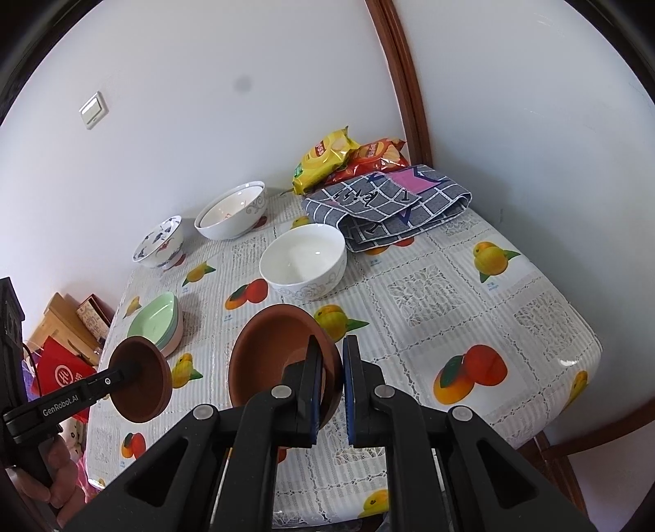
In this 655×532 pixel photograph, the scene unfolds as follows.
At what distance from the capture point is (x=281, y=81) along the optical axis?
479 millimetres

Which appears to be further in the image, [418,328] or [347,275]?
[347,275]

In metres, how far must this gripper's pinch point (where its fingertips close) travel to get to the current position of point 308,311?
0.214

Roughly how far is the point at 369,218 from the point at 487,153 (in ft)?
1.042

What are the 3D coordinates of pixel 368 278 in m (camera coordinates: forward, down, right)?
(0.350, -0.001, 0.050)

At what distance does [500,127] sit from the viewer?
0.334 m

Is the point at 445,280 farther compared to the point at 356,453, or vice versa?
the point at 445,280

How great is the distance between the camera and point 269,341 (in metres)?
0.132

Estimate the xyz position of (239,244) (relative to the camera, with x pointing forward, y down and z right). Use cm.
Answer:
(50.9, -7.4, -19.9)

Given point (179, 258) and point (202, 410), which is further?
point (179, 258)

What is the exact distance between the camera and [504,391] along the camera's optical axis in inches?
7.52

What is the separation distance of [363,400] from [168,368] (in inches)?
6.07

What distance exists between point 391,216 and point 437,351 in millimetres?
233

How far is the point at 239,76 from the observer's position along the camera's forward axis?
17.40 inches

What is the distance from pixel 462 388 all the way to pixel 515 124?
43.6 cm

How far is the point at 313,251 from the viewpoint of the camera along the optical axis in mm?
378

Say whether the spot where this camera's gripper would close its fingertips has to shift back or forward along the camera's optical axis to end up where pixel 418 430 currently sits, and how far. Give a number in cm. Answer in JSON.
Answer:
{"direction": "back", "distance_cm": 6.9}

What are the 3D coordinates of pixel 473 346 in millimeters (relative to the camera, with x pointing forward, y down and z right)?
(237, 74, 152)

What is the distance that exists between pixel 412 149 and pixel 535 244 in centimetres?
44.1

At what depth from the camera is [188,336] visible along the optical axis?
373 mm

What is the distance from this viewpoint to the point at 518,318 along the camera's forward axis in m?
0.236

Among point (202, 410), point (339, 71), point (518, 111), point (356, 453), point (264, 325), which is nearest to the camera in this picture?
point (202, 410)

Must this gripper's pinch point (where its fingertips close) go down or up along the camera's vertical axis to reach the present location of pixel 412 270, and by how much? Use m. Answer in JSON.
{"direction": "up", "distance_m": 0.048}

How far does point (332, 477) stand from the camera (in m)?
0.187

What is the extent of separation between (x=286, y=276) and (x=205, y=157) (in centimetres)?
45.7

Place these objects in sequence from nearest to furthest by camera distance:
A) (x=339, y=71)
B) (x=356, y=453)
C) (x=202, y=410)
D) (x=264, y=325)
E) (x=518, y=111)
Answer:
(x=202, y=410) < (x=264, y=325) < (x=356, y=453) < (x=518, y=111) < (x=339, y=71)

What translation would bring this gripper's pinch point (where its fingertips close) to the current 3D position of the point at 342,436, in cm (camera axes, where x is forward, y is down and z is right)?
(8.7, 12.0, 0.8)
